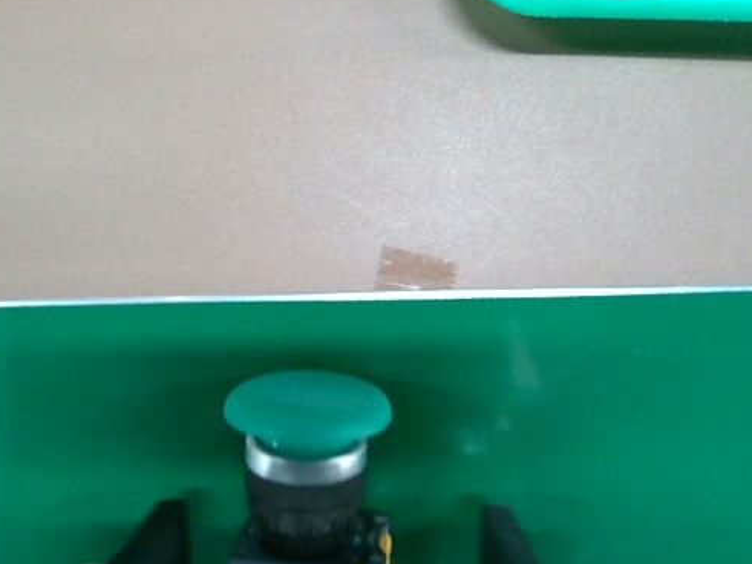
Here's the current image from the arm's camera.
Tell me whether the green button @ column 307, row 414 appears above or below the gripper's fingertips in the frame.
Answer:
above
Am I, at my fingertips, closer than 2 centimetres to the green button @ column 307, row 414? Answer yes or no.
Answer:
no
